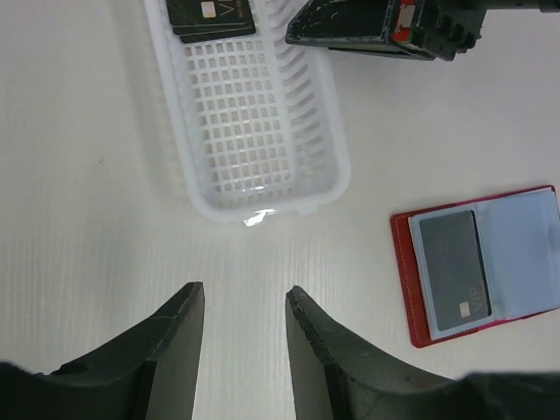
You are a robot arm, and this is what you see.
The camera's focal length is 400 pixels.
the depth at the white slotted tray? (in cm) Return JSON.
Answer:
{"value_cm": 28.2}
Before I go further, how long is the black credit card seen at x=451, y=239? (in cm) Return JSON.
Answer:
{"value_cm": 8.6}
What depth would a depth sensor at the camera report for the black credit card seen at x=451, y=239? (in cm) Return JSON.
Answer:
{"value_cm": 30.6}
